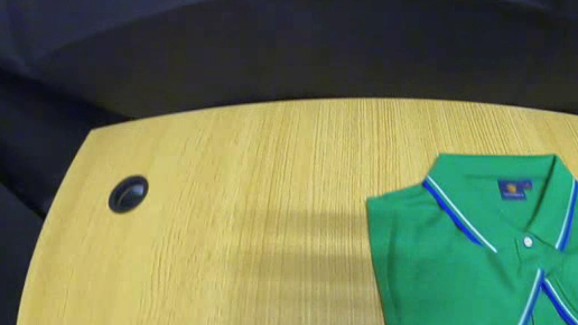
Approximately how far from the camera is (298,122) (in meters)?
0.458

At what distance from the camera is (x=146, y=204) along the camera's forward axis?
1.334 ft

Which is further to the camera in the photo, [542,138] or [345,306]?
[542,138]

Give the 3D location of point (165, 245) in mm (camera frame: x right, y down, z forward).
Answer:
(-133, 89, 353)

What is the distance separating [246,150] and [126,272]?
0.208 m

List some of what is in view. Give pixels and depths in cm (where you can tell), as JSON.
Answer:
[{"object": "green polo shirt", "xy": [500, 282]}, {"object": "wooden table", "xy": [193, 299], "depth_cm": 30.1}]

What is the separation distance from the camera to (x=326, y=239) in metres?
0.322

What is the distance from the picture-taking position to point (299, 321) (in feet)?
0.879

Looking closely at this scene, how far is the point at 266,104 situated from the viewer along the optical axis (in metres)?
0.504

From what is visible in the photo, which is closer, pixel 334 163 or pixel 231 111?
pixel 334 163

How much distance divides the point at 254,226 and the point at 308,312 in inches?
4.44

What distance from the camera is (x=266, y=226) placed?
34.6 cm

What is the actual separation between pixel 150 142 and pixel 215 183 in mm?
167

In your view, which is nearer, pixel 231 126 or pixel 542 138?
pixel 542 138

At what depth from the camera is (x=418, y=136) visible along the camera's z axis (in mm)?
403

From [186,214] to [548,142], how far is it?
44.1 centimetres

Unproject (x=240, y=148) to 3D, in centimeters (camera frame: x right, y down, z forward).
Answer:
(-6.0, -2.1, 44.2)

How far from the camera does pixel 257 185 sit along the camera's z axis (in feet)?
1.276
